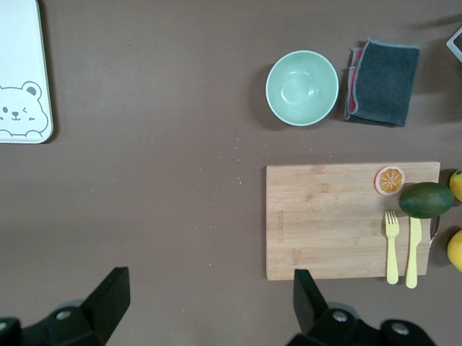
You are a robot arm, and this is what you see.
Test item: indicate whether the wooden cutting board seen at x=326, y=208 is located left or right of the gripper.
(A) left
(B) right
(B) right
What advance is still needed to bring the fingertips level with the wooden cutting board?
(A) 186 millimeters
(B) 366 millimeters
(C) 94 millimeters
(B) 366 millimeters
